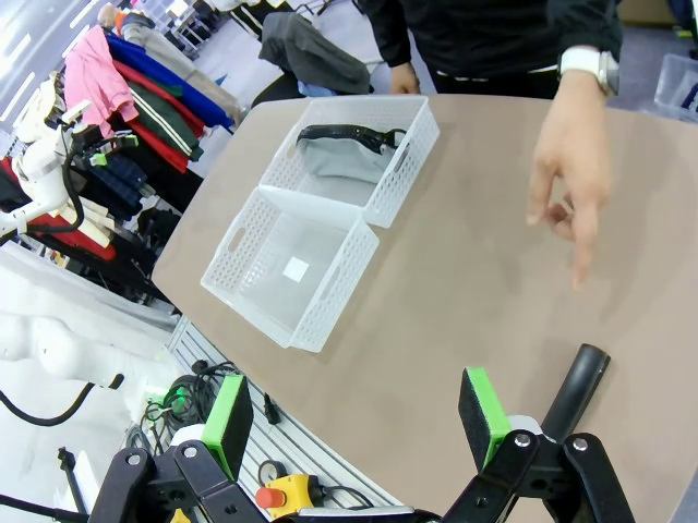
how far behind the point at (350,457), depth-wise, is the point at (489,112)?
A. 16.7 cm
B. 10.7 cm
B

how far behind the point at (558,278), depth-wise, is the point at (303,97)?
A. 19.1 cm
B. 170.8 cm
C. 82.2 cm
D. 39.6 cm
B

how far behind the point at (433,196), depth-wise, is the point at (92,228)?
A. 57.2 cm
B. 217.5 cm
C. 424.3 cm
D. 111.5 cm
D

